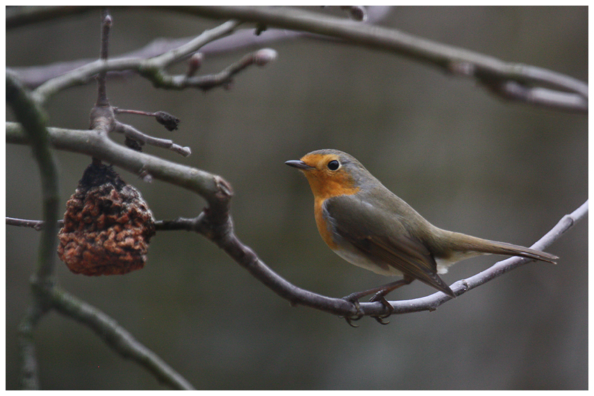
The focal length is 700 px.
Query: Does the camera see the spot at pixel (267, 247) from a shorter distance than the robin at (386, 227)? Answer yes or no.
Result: No
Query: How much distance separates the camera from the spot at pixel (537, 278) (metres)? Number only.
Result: 0.487
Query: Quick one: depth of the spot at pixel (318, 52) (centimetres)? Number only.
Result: 48.9
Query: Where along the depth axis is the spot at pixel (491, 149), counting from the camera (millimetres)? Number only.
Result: 446
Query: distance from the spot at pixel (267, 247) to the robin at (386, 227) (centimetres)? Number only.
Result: 16.0
